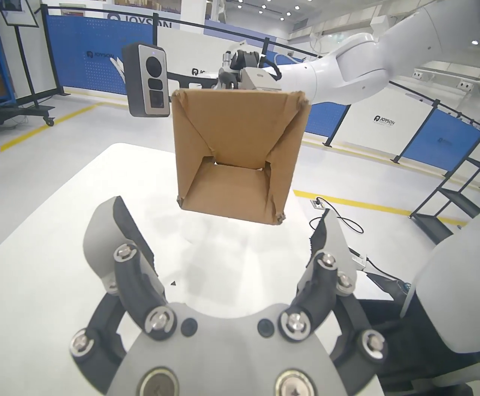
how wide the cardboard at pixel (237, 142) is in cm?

Best guess: 7.6 cm.

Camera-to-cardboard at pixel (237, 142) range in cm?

The depth is 11.4 cm.

